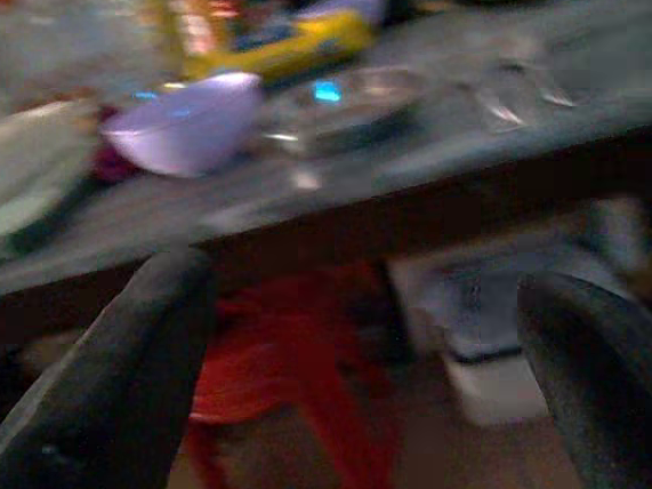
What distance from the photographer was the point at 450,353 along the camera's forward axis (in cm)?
82.5

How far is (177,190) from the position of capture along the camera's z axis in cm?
41.9

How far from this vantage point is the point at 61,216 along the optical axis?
0.41 metres

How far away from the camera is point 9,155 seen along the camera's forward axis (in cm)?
47.1

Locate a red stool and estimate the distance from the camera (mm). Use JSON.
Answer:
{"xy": [279, 378], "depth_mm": 613}

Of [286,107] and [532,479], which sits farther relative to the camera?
[532,479]

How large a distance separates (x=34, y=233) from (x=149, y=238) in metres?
0.12

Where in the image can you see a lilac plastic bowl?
(186, 123)

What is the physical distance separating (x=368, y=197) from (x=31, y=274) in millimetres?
276

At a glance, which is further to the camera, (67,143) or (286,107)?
(67,143)

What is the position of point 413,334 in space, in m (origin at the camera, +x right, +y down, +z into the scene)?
(0.200, 0.204, 1.040)

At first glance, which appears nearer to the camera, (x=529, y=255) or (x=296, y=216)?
(x=296, y=216)

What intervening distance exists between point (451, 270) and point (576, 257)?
23.0 centimetres

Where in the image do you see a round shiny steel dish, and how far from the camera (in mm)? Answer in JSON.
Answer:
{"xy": [352, 103], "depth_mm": 424}

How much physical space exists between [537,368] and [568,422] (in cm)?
1.3

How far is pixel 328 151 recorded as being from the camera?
37.5 centimetres

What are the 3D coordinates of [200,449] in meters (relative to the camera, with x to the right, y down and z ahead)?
(-0.223, 0.365, 0.818)

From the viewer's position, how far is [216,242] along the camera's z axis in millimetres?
347

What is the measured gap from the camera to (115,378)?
62 mm

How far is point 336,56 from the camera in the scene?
596 mm
